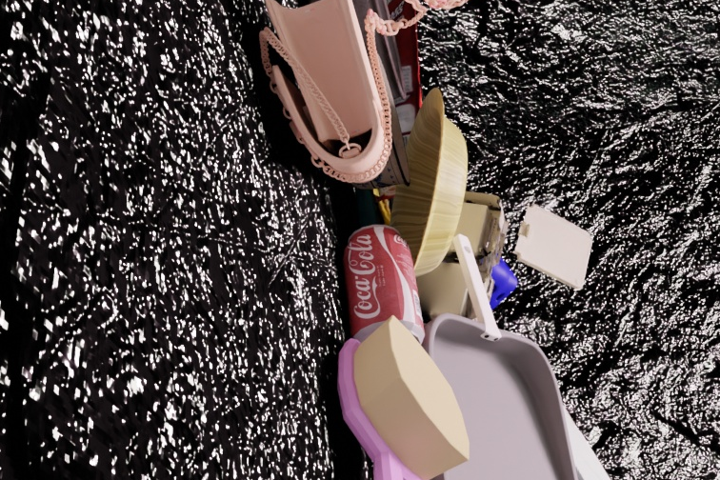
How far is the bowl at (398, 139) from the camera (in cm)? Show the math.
Endpoints: (394, 52), (364, 189)
Physical span ~ 11.7 cm
Span in the image = sqrt((394 - 364)**2 + (189 - 52)**2) = 140 px
Focal length ~ 870 px
Distance from the camera = focal length * physical span / span in the image = 870 * 11.7 / 140 = 72.7 cm
